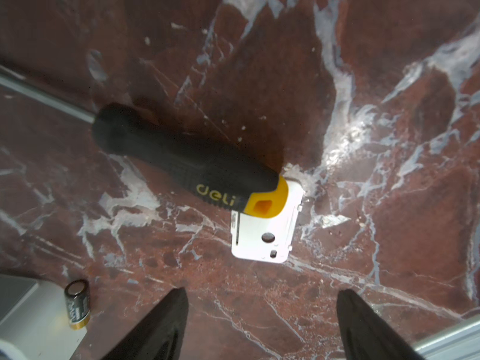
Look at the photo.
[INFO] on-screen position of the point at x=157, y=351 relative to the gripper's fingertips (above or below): below
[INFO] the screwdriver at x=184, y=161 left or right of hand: left
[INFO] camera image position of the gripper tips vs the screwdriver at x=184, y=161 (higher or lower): lower
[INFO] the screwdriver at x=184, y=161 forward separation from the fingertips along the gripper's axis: 15 mm
